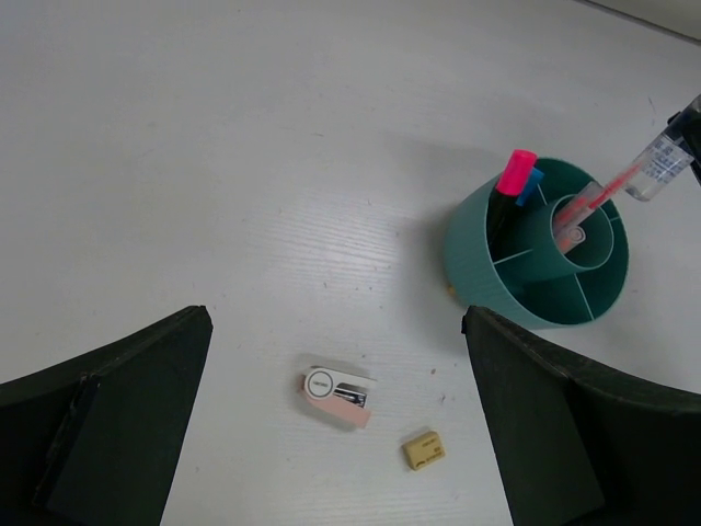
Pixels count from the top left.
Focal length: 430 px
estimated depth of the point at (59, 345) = 323 millimeters
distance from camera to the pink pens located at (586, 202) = 335 millimeters
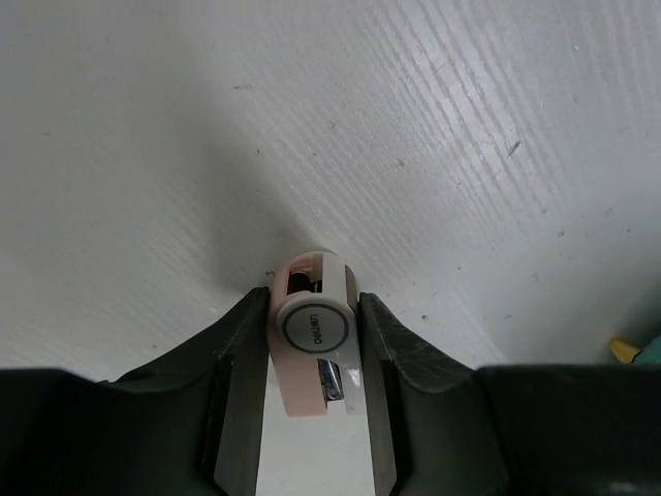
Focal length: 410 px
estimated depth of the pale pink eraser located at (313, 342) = 128 millimeters
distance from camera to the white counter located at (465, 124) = 131 millimeters
